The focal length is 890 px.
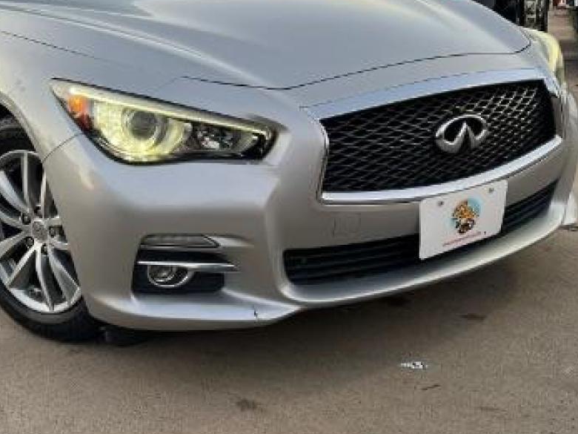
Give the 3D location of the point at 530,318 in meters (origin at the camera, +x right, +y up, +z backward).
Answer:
(0.79, -0.33, -3.01)

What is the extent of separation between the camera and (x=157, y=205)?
2315 millimetres

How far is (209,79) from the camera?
7.95 ft

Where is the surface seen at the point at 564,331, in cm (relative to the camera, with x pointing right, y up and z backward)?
(86, -36, -291)

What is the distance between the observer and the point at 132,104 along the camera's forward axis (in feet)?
7.83

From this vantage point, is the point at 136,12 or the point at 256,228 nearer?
the point at 256,228

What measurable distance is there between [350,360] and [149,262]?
732mm

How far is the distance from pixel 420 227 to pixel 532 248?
1125 millimetres

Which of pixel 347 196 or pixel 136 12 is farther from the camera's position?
pixel 136 12

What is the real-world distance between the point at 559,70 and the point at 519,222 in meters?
0.64

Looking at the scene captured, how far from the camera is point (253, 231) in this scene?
232 cm

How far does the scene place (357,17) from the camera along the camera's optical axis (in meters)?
2.93

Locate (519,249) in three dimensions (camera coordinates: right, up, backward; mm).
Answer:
(709, -100, -2844)

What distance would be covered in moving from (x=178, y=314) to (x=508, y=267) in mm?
1508

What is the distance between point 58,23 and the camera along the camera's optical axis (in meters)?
2.79

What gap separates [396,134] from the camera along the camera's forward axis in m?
2.49

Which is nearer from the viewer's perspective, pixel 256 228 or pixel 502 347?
pixel 256 228

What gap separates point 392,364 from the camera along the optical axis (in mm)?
2712

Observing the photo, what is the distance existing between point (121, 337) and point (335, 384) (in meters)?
0.66

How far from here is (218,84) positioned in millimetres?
2405

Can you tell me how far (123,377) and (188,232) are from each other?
61cm
